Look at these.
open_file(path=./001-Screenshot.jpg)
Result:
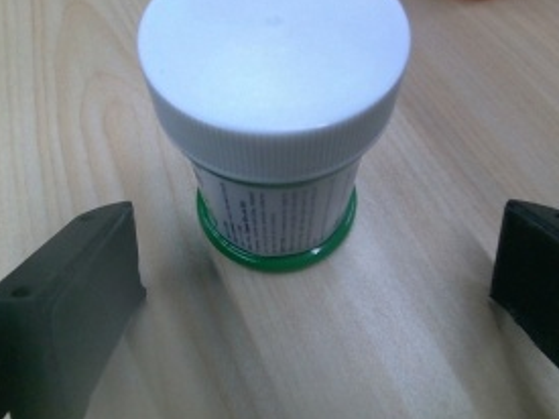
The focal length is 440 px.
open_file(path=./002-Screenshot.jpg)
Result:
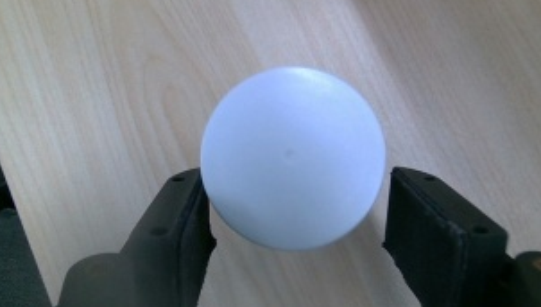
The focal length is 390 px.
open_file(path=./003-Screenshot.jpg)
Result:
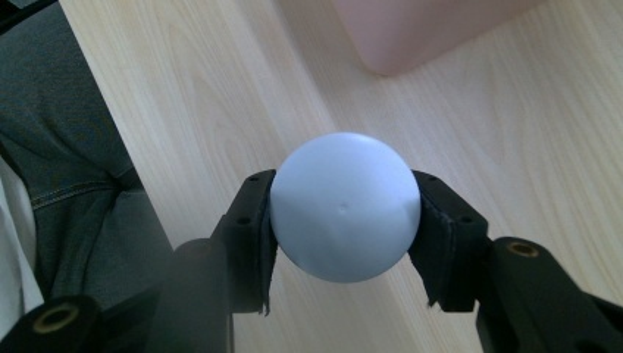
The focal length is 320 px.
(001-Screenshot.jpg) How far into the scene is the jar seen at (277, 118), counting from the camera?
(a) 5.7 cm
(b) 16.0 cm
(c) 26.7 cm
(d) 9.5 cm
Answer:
a
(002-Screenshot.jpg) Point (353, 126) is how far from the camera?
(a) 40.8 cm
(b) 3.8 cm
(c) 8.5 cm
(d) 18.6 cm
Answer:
c
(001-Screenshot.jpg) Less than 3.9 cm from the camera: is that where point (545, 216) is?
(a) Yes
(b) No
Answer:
b
